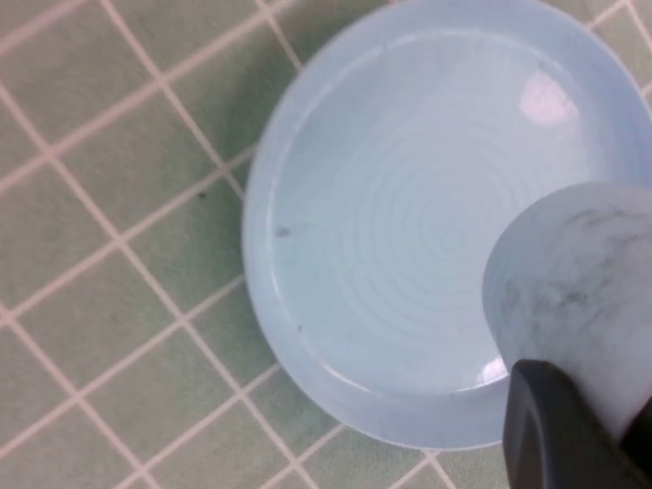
Input: How far is the spot at pixel <450, 374> from where the picture was taken? Answer in m.
Output: I'd say 0.251 m.
Input: Measure how far the spot at pixel <390, 327> and the plate located at <296, 336> are from each other. Answer in m.
Output: Roughly 0.038 m.
Input: The spot at pixel <335, 40> is how far from the camera? Answer in m.
Output: Looks like 0.216 m.
Input: What is the depth value of the plate located at <296, 336>? Answer in m.
Output: I'd say 0.229 m.
Input: Camera-to-spot at pixel <238, 342> range? Answer in m.
Output: Looks like 0.228 m.
Input: please estimate depth for the spot at pixel <246, 156>
Answer in m.
Output: The depth is 0.219 m.
Input: Please report the distance between the lens and the spot at pixel <390, 327>. Answer in m.
Output: About 0.241 m.
